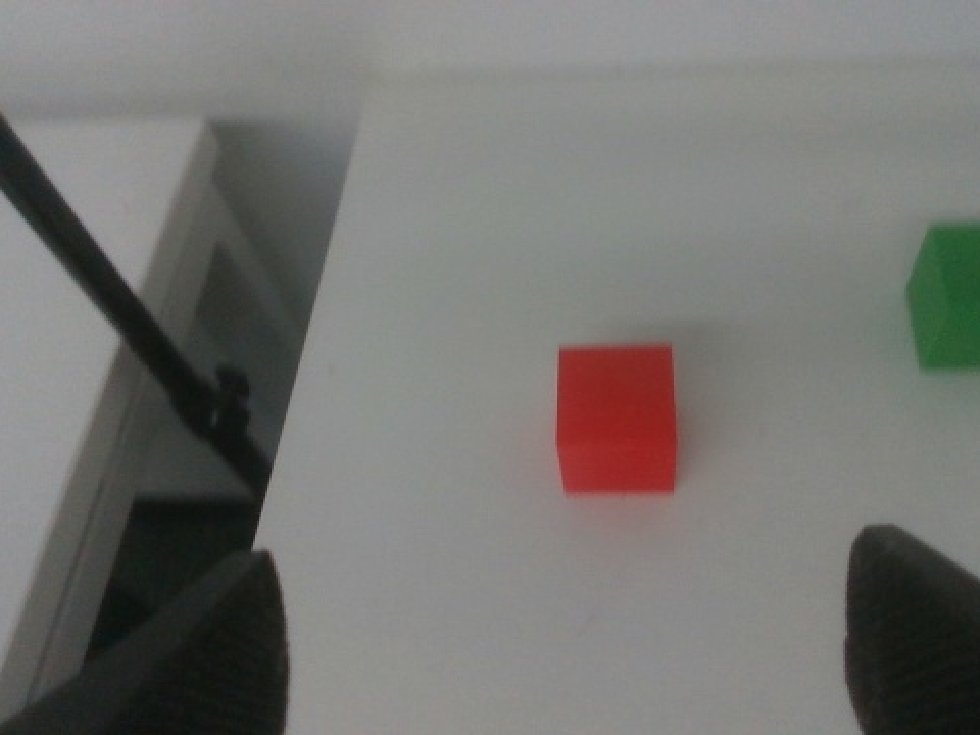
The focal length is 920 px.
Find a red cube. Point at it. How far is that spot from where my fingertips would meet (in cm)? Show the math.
Where the fingertips would meet: at (576, 608), depth ~ 11.9 cm
Red cube: at (615, 439), depth ~ 38.2 cm
Ahead = object depth - fingertip depth = 38.2 - 11.9 = 26.3 cm
Right of the fingertips ~ 2.5 cm
Down from the fingertips ~ -0.1 cm
Distance = sqrt(ahead**2 + right**2 + down**2) = sqrt(26.3**2 + 2.5**2 + (-0.1)**2) = 26.4 cm
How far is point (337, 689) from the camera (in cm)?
39.5
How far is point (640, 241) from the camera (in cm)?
51.0
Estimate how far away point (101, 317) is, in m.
0.507
